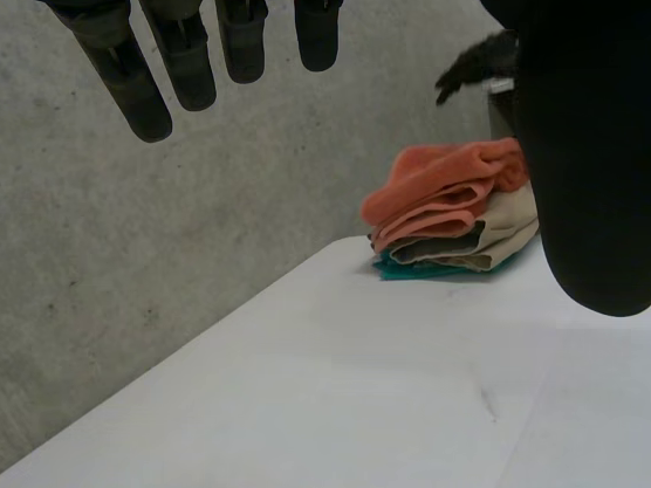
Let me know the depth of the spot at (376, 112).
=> 114.0 cm
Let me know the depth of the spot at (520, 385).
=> 39.1 cm
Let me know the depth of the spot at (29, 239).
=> 59.2 cm
